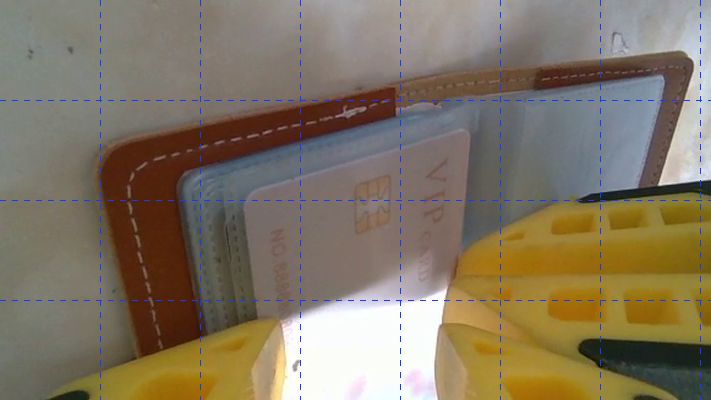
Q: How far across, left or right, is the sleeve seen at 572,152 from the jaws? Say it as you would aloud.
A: right six centimetres
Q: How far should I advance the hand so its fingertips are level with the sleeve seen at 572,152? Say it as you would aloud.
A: five centimetres
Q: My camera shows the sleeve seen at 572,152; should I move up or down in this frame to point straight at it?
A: up
